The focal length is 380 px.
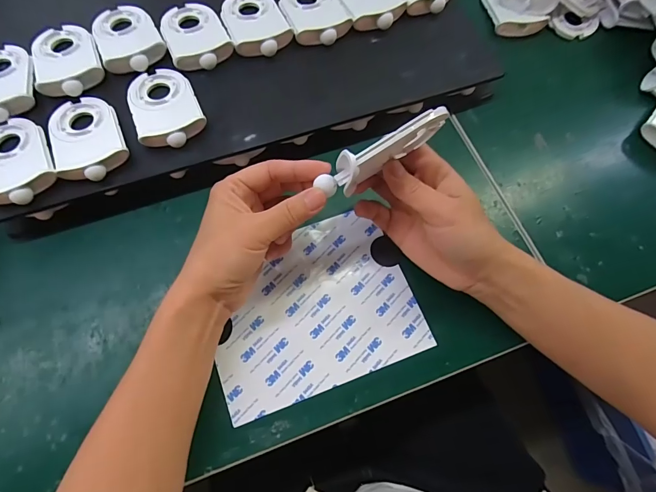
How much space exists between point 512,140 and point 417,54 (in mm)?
129

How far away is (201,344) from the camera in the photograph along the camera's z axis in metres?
0.26

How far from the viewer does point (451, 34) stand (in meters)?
0.41

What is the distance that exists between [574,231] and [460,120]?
15.3 cm

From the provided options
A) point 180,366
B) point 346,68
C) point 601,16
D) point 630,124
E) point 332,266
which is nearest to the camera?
point 180,366

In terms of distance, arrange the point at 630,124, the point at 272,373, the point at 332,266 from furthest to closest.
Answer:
the point at 630,124, the point at 332,266, the point at 272,373

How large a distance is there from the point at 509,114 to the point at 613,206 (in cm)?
13.4

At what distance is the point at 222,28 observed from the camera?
0.37m

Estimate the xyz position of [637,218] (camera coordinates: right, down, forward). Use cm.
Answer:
(29.1, -2.6, 37.9)

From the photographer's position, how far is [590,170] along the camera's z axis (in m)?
0.40

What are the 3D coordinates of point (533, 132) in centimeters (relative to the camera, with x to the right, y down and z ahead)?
(21.0, -11.7, 40.6)

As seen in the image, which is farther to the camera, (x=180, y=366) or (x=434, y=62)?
(x=434, y=62)

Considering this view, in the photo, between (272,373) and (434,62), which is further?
(434,62)

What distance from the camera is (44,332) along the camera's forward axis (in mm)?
297

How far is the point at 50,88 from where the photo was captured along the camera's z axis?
1.085ft

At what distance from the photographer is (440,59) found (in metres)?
0.39

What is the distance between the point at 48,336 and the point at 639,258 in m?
0.52

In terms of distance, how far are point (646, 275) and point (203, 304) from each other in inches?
15.40

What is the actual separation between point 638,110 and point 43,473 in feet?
2.10

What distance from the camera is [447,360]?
0.31 metres

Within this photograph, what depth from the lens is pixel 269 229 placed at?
9.82 inches

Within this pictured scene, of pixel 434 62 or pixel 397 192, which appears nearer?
pixel 397 192

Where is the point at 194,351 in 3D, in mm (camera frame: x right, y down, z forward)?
(-92, 72, 251)
